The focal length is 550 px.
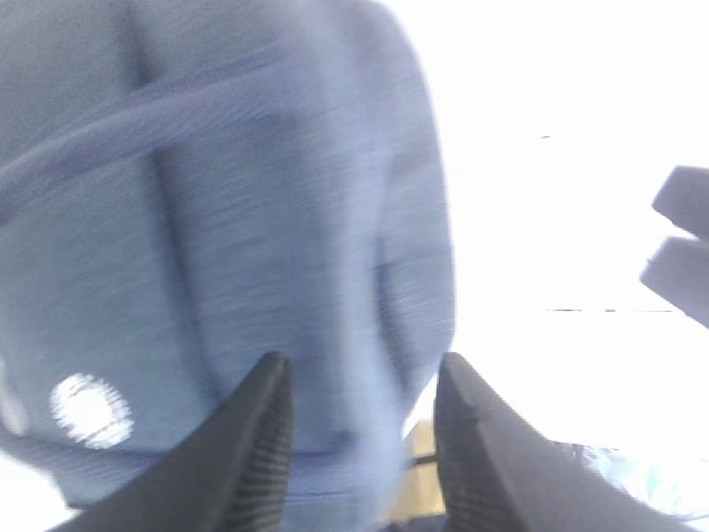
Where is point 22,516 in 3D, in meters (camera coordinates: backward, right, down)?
(-0.242, -0.143, 0.108)

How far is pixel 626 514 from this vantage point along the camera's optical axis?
65 mm

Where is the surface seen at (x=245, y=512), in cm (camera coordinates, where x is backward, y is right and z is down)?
(-7.9, -1.5, 3.5)

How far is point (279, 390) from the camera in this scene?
0.339 feet

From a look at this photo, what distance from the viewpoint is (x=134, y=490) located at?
7.2 cm

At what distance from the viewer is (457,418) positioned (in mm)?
100

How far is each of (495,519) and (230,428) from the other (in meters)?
0.041

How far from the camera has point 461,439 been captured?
3.80 inches

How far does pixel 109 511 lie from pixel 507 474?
0.164 feet

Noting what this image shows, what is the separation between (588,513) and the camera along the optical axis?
0.213 ft

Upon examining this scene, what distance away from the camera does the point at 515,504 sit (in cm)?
6.8

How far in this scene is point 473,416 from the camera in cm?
9.1

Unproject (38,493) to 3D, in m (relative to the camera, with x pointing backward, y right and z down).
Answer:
(-0.248, -0.139, 0.100)

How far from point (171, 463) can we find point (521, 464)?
4.9cm

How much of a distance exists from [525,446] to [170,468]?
0.051 meters

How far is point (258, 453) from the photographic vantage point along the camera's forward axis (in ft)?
0.289
